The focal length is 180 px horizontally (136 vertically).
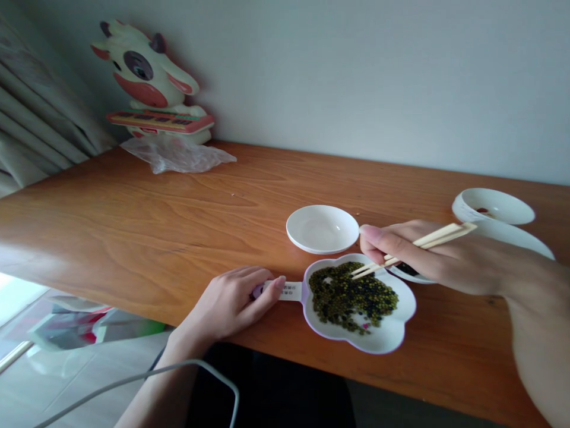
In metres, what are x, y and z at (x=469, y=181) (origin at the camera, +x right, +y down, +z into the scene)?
(0.478, -0.110, 0.454)

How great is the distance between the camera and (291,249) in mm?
325

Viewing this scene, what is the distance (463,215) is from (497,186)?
244mm

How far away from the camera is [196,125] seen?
496 millimetres

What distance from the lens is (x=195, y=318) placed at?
220 mm

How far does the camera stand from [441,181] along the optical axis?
45.5 cm

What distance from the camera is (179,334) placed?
216mm

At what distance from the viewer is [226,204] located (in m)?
0.414

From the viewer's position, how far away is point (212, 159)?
1.651 feet

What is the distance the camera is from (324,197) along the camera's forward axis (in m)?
0.419

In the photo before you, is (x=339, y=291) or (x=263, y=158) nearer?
(x=339, y=291)

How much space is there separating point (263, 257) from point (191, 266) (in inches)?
4.64

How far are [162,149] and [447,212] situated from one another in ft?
2.383

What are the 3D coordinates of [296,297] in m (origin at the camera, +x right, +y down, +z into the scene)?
(0.014, 0.141, 0.233)

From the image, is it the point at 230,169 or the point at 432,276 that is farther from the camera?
the point at 230,169

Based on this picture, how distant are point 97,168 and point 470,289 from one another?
0.801 m

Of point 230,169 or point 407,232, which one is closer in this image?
point 407,232

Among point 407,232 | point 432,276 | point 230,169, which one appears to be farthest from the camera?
point 230,169

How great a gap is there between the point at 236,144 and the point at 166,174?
252mm

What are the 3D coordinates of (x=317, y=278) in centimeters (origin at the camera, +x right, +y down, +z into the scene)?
(5.1, 13.0, 28.0)

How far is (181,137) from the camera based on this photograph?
51.3 cm

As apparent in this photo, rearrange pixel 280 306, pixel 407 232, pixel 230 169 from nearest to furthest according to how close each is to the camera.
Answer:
pixel 407 232 < pixel 280 306 < pixel 230 169

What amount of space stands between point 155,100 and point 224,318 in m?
0.673
